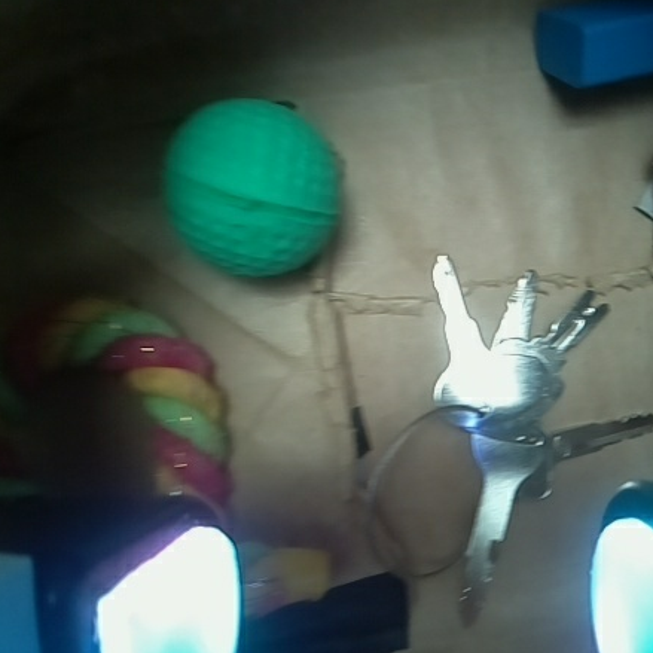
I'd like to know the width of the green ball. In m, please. 0.038 m
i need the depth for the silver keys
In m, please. 0.142 m
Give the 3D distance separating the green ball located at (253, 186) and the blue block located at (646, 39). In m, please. 0.104 m
